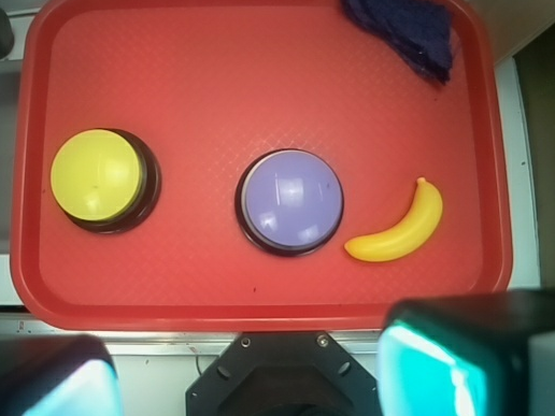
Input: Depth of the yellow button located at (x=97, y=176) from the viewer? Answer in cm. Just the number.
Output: 25.4
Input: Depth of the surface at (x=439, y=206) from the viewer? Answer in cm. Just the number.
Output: 29.8
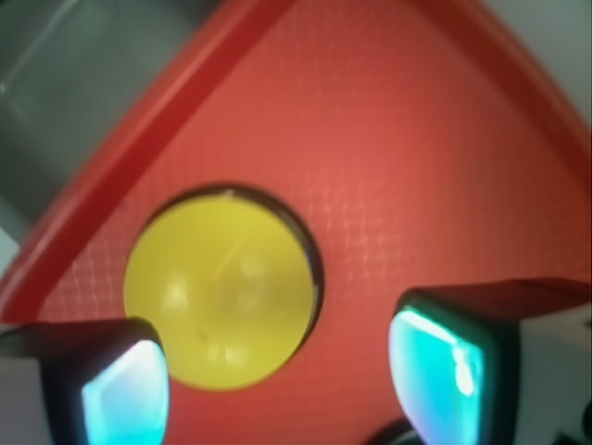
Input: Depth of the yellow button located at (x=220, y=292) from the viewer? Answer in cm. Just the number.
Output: 11.0
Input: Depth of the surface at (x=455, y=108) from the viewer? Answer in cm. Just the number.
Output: 15.0
